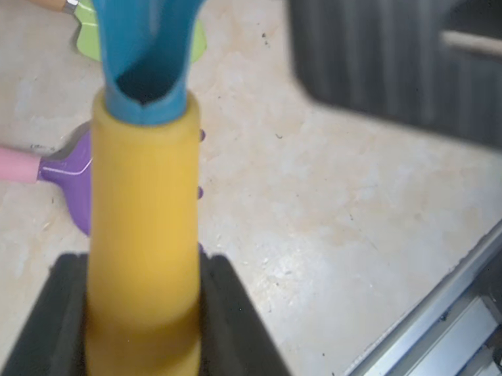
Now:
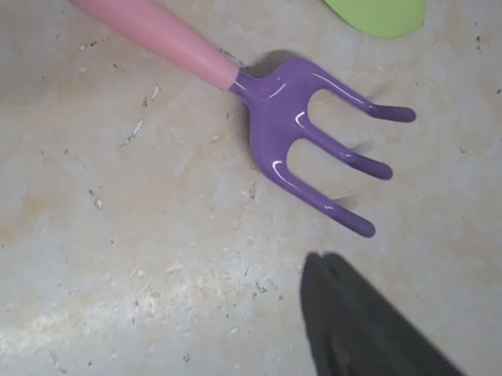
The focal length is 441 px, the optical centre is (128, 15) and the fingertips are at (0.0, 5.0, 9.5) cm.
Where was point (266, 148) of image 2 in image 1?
[91, 215]
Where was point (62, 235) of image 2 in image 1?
out of view
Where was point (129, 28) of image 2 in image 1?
out of view
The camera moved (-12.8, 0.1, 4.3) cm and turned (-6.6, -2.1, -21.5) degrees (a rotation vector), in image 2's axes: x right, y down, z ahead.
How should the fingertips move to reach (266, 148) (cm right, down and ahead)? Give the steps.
In image 1: (91, 215)
Lens distortion: small
With the camera's turn undone = (91, 215) rotated by (6.6, 2.1, 21.5) degrees = (50, 134)
Disparity in x = 50 - 266 = -216 px
Pixels from centre = 50 - 128 = -78 px
Depth = (focal length * move right - pixels from centre * move ahead) / disparity = (441 * (-12.8) - (-78) * 4.3) / (-216) = (-5644.8 - (-335.4)) / (-216) = -5309.4 / (-216) = 24.6 cm
Right of the camera ~ 7.6 cm
Down from the camera ~ 6.9 cm
Offset = (right, down, depth) - fingertips = (7.6, 6.9, 24.6) - (0.0, 5.0, 9.5) = (7.6, 1.9, 15.1) cm
Between the fingers? no
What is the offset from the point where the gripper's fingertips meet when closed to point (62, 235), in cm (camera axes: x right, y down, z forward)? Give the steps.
In image 1: out of view, so can't triangulate
Depth ~ 22.6 cm
Right of the camera ~ -3.4 cm
Down from the camera ~ 10.6 cm
Offset = (right, down, depth) - fingertips = (-3.4, 10.6, 22.6) - (0.0, 5.0, 9.5) = (-3.4, 5.6, 13.1) cm
Between the fingers? no
